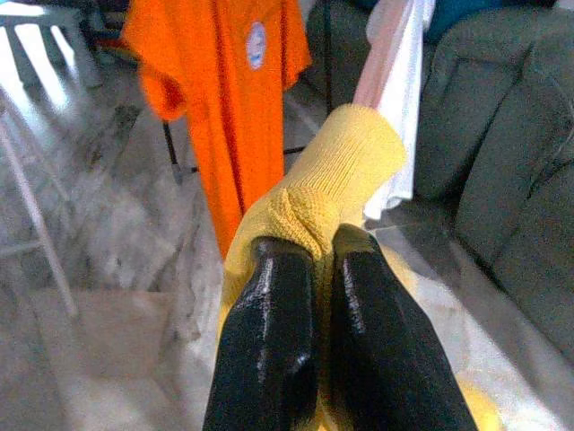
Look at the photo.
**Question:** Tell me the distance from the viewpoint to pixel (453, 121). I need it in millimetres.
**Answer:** Roughly 875 millimetres from the viewpoint.

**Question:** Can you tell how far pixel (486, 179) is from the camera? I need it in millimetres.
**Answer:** Estimated at 814 millimetres.

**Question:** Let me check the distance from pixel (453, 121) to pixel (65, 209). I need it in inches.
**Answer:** roughly 40.7 inches

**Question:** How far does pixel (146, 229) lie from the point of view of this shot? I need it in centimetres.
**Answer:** 96.5 centimetres or so.

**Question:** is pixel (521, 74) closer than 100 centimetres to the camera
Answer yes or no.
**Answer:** yes

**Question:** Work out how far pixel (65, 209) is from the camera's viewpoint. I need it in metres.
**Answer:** It's roughly 0.980 metres from the lens.

